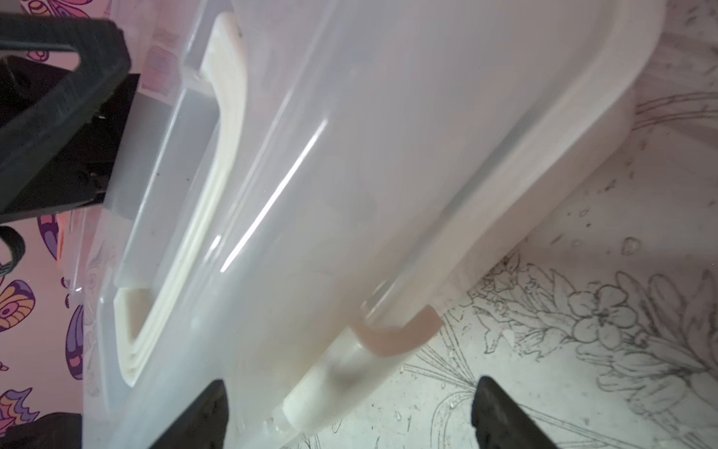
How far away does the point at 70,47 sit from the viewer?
100mm

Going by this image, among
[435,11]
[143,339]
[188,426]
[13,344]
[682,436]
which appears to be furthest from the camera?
[13,344]

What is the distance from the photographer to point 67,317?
56.8cm

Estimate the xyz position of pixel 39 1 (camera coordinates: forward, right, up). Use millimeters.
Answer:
(474, -494, 322)

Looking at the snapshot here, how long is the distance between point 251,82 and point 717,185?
5.95 inches

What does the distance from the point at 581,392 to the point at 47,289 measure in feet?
2.446

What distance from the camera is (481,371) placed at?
0.519ft

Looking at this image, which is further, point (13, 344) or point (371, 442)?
point (13, 344)

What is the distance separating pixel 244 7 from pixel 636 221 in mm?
149

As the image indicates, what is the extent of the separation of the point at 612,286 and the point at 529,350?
4.1 cm

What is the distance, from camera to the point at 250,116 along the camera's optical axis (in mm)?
86

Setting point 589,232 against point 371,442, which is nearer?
point 589,232

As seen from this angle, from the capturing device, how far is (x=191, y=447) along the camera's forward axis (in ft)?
0.244

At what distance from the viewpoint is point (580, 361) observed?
0.436ft

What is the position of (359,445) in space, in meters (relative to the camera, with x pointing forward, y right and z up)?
(0.205, 0.000, -0.126)

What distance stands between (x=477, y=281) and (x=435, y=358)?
44mm

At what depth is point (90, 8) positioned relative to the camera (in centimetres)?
51.5

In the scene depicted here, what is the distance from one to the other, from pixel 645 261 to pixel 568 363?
4.6 cm

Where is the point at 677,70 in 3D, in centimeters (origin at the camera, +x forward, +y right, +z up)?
(11.9, 11.4, 5.2)

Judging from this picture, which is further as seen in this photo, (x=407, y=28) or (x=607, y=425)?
(x=607, y=425)

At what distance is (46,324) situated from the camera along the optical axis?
549mm

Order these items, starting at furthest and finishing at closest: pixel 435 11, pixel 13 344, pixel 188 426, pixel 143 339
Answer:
pixel 13 344 → pixel 143 339 → pixel 188 426 → pixel 435 11

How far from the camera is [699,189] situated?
0.373 ft
